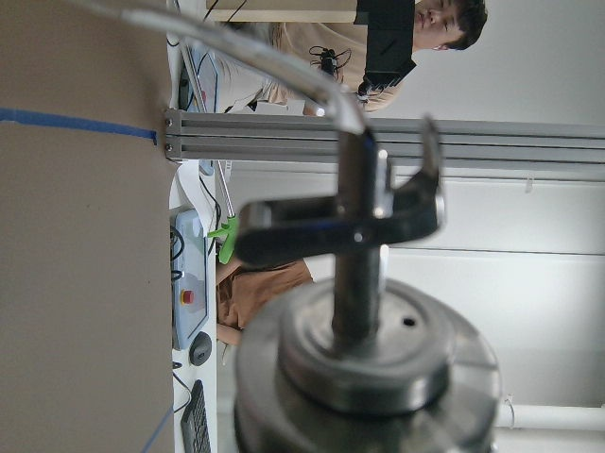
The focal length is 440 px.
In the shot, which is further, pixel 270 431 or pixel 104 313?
pixel 104 313

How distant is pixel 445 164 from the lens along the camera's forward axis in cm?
57.2

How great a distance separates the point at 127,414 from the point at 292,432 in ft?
1.47

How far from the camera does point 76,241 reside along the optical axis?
0.39 m

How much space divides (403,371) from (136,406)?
19.16 inches

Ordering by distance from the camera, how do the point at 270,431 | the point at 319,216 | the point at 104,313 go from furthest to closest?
the point at 104,313 → the point at 319,216 → the point at 270,431

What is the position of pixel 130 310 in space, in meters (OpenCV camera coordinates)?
(-0.200, 0.099, 0.507)

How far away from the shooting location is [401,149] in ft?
1.86

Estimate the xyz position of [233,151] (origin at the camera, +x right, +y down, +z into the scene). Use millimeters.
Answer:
(-93, -97, 578)

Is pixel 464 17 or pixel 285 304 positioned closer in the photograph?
pixel 285 304

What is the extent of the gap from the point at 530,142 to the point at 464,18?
1.06m

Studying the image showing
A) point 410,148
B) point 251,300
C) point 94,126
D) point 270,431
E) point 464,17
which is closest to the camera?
point 270,431

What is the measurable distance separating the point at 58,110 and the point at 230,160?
0.819 feet

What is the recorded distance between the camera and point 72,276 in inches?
15.08

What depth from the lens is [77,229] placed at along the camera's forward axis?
389mm

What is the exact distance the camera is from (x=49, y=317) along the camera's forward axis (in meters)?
0.35

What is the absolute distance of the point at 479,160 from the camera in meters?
0.57

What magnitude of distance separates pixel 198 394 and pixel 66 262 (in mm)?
856

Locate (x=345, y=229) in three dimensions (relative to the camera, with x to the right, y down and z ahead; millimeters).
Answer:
(14, 2, 148)

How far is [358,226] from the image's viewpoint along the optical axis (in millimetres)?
147

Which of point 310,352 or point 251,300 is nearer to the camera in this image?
point 310,352

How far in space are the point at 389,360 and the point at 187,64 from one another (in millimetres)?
875

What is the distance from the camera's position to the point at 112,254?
0.46 meters
